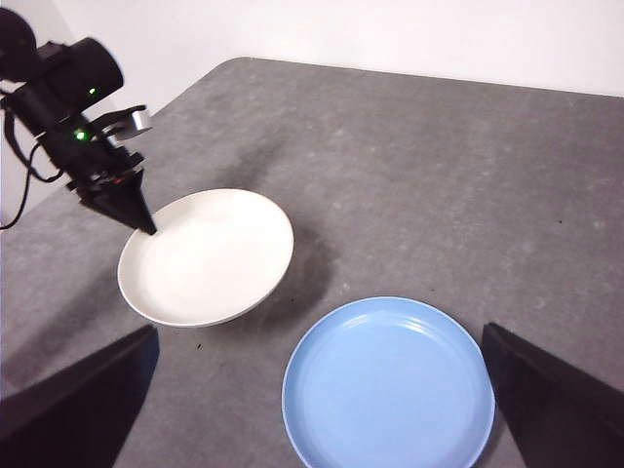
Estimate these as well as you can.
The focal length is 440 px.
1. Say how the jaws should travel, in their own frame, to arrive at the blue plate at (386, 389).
6.6 centimeters right, 23.1 centimeters down, 24.7 centimeters forward
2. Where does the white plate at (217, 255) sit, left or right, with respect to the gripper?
left
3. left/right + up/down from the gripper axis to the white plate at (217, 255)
11.6 centimeters left, 13.4 centimeters down
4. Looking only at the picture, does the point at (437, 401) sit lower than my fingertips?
yes
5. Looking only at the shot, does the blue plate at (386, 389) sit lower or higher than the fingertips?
lower
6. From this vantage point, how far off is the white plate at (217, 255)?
about 50.1 centimeters
